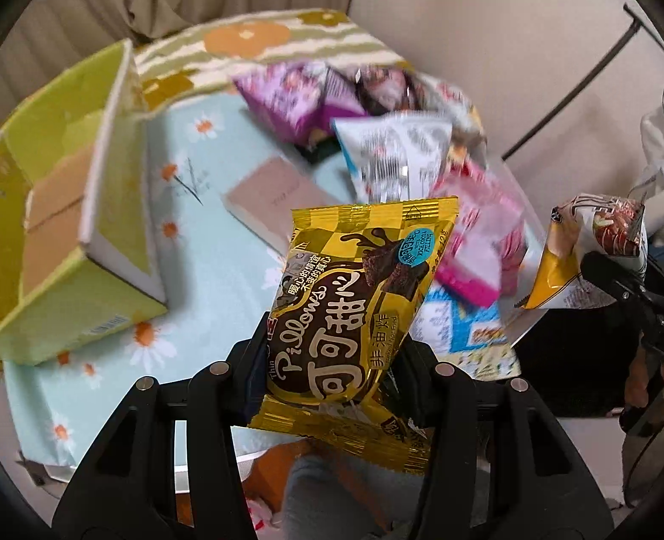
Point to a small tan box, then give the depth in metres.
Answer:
(269,197), 0.210 metres

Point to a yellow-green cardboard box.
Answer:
(78, 231)

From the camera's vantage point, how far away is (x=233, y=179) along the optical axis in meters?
0.236

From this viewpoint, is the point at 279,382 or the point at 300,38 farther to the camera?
the point at 300,38

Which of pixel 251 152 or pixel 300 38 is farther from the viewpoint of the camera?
pixel 300 38

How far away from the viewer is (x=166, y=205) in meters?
0.215

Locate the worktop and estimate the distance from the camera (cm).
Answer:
[214,248], 21.0 cm

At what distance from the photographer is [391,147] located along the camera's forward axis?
0.195 metres

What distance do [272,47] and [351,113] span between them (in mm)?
699

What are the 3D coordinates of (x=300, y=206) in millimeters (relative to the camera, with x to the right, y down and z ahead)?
(-26, -52, 210)

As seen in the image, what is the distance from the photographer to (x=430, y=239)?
0.311 ft

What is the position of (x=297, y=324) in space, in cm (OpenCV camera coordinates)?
(-1.3, 2.1, 9.9)

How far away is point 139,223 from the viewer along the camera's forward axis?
6.79 inches

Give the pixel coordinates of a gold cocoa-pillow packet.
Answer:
(354, 300)

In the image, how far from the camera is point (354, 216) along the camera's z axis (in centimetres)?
11.3

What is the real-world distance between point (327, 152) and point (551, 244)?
0.772 feet

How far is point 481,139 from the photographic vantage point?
235 mm

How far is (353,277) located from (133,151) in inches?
9.16

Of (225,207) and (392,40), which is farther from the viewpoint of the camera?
(392,40)

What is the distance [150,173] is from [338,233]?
0.815 feet

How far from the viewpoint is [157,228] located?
0.206 metres
